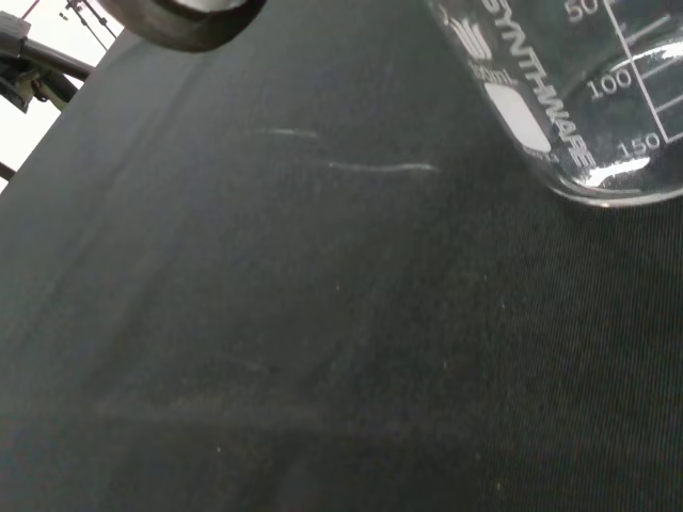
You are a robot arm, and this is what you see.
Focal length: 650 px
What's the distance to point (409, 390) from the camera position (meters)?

about 0.163 meters

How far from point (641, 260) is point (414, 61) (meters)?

about 0.145 meters

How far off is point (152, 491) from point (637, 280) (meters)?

about 0.153 meters

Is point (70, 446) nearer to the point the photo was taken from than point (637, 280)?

no

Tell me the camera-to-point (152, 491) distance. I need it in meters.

about 0.204 meters

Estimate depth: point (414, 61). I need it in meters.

about 0.260 meters

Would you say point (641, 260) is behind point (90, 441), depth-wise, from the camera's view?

no

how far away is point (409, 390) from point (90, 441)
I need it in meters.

about 0.142 meters

